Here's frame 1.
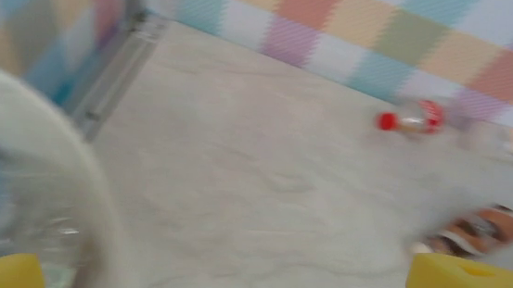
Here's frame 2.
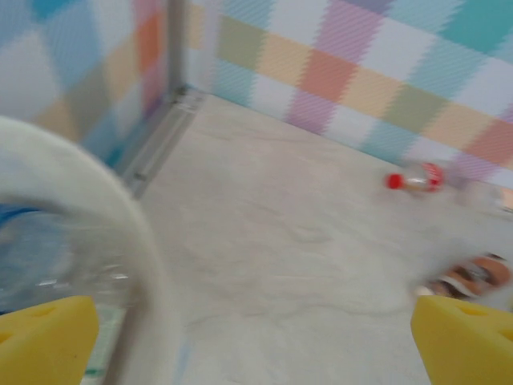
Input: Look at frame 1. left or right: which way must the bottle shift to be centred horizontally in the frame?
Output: Left
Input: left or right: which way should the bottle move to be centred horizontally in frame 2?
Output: Left
